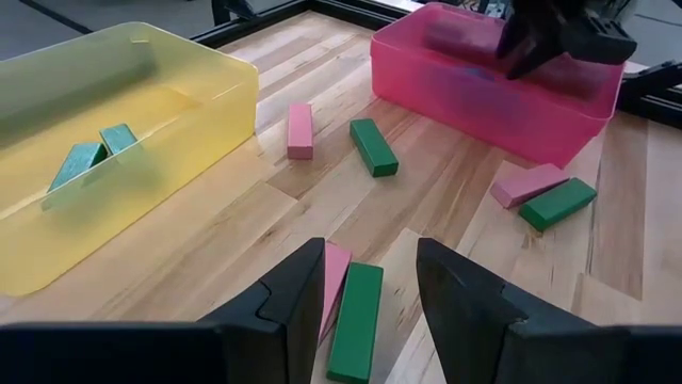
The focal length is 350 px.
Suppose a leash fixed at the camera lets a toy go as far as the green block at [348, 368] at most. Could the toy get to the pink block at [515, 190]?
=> No.
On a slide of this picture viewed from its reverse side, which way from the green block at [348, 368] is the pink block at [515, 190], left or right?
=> Left.
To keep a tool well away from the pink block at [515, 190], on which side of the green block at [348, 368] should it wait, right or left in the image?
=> Left.
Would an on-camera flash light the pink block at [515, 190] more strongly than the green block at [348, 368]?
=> No.
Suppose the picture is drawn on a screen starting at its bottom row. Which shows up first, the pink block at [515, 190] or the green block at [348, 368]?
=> The green block.
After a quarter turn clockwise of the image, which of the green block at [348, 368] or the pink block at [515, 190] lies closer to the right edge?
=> The pink block.
